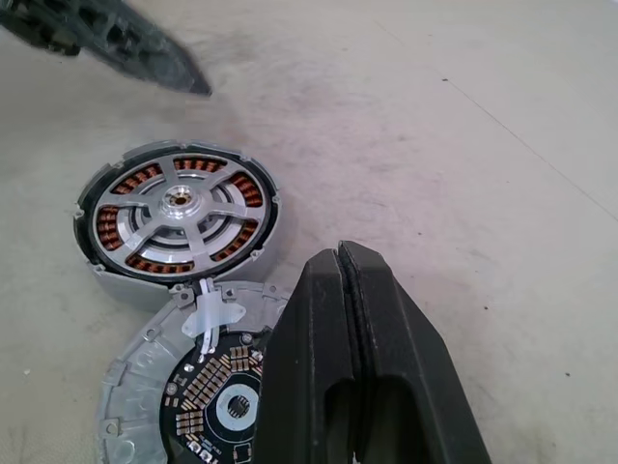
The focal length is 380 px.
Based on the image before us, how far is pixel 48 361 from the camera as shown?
0.143 meters

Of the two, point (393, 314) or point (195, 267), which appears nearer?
point (393, 314)

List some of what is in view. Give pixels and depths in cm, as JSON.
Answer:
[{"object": "lid", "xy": [179, 214], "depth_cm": 15.6}, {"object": "grey disc", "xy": [184, 388], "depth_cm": 11.7}]

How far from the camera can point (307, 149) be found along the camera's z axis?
0.226 meters

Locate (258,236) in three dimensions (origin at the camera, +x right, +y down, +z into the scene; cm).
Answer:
(-2.0, 0.2, 15.7)

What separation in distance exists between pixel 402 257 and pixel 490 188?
0.080 metres

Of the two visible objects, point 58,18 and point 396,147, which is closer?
point 58,18

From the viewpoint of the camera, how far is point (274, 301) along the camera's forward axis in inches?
5.04

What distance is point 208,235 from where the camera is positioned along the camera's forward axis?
0.157m

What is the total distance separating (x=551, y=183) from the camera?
0.227 m

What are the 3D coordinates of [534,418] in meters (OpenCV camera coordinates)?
(0.085, 0.070, 0.140)

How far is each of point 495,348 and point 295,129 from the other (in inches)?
6.42

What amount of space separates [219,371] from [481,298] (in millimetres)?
120

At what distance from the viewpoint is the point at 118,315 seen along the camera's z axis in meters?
0.157

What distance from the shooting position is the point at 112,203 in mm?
158

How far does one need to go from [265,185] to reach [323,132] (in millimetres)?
80

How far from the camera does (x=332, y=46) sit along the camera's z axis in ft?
0.977

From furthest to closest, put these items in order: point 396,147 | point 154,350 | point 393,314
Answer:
point 396,147 > point 154,350 > point 393,314
